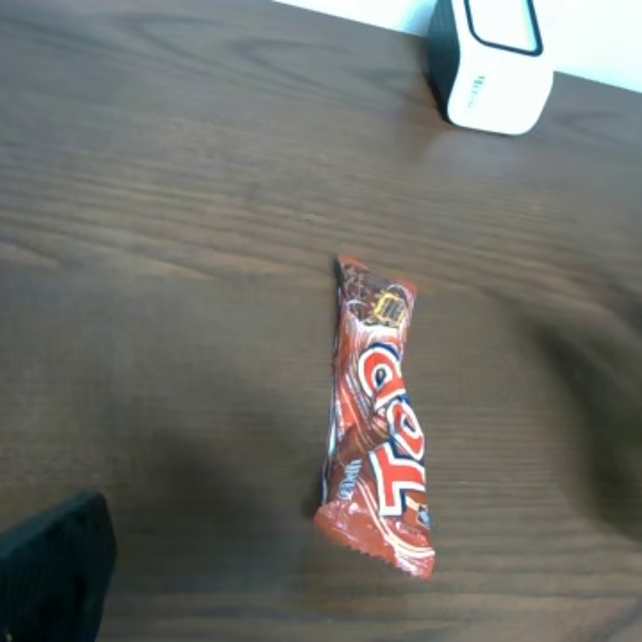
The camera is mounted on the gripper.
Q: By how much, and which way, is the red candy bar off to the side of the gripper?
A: 4mm to the left
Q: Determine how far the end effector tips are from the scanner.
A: about 439mm
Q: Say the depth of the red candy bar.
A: about 260mm
